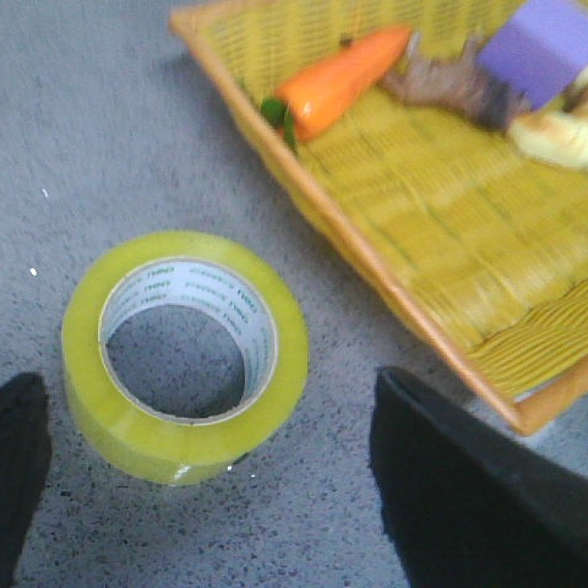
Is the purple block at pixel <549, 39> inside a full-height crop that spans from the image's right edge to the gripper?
yes
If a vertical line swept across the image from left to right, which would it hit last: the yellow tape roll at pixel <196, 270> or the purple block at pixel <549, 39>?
the purple block
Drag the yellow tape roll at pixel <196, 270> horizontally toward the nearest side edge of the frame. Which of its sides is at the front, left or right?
left
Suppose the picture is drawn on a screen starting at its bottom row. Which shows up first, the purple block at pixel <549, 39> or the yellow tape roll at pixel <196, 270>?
the yellow tape roll
